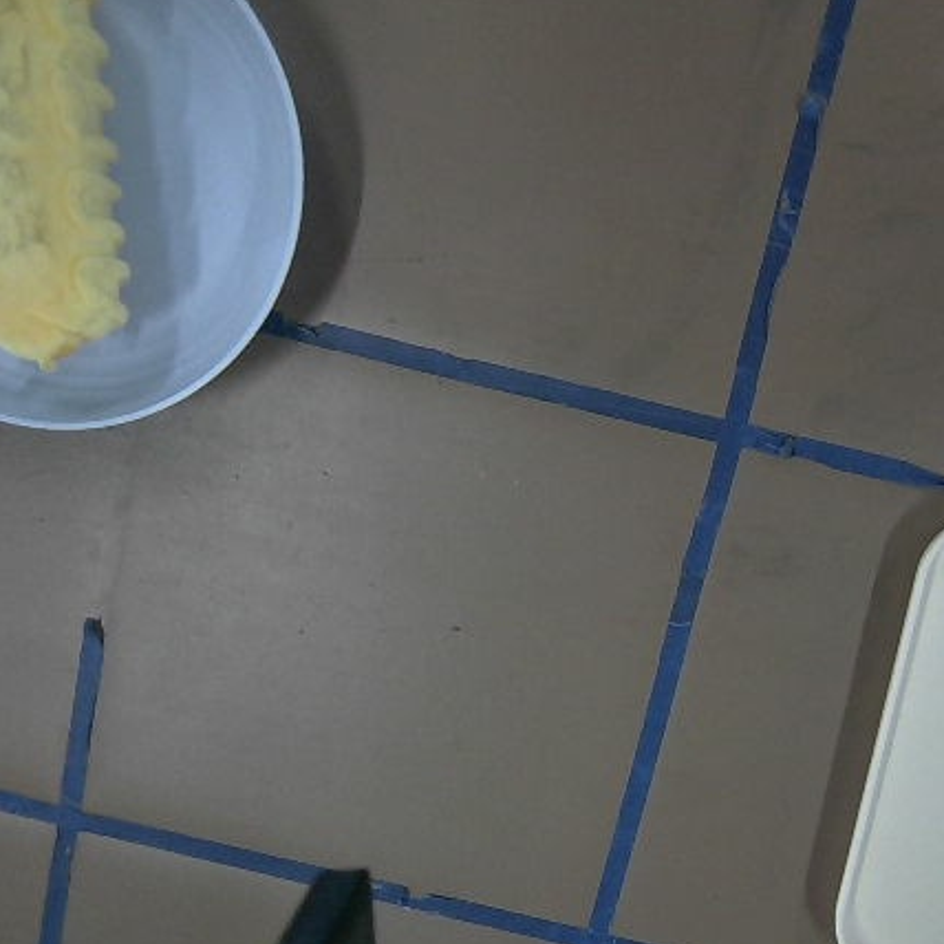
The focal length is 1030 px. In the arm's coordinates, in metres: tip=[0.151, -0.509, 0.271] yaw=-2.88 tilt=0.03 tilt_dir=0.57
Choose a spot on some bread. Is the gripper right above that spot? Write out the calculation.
Bread: at (12, 166)
Going straight down, the gripper lands at: (650, 574)
Offset right in the picture ≈ -0.225 m
Offset up in the picture ≈ 0.162 m
Picture right, in the arm's axes = (cos(yaw), sin(yaw)) = (cos(-2.88), sin(-2.88)) = (-0.966, -0.259)
Picture up, in the arm's axes = (-sin(yaw), cos(yaw)) = (0.259, -0.966)
Move = offset right * picture right + offset up * picture up = -0.225 * (-0.966, -0.259) + 0.162 * (0.259, -0.966) = (0.259, -0.098) m
Target = tip + move = (0.151, -0.509) + (0.259, -0.098) = (0.410, -0.607) m
Distance to move = sqrt(0.259^2 + (-0.098)^2) = 0.277 m
Lined up (within 0.02 m)? 0.277 >= 0.02, so no
